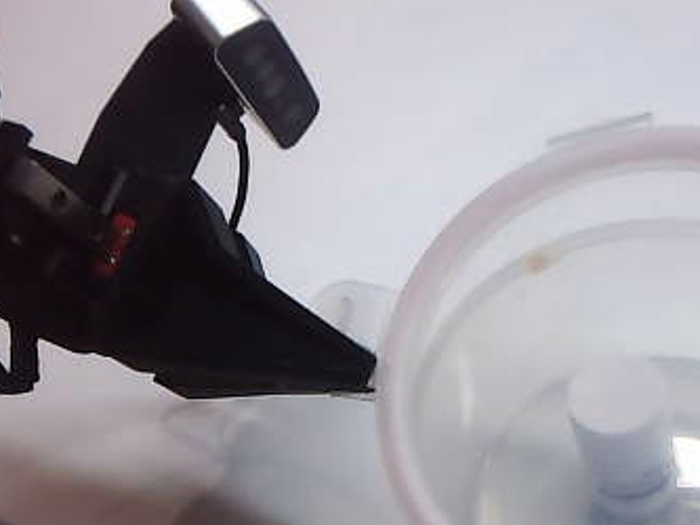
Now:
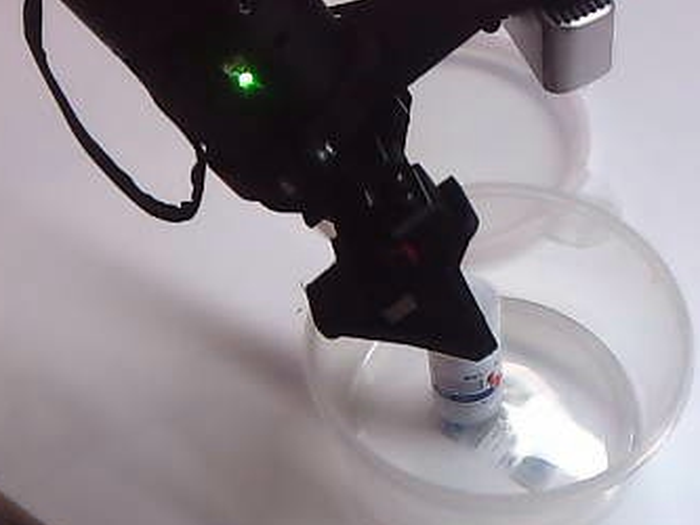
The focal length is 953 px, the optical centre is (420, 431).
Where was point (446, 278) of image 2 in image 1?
moved
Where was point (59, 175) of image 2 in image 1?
hidden
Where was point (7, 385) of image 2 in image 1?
[105, 473]
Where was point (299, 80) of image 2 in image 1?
moved
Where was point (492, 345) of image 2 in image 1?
moved
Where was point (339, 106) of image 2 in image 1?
moved
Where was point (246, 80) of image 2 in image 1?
moved
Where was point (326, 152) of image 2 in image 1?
moved
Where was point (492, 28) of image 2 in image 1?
moved
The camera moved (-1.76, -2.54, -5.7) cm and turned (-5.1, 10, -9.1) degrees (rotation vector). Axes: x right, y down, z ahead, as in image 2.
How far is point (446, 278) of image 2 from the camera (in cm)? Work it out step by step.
In image 1: it moved, so can't triangulate
Depth by eye ~ 31.6 cm
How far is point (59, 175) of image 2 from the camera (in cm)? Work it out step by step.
In image 1: hidden, so can't triangulate
Depth by eye ~ 53.3 cm
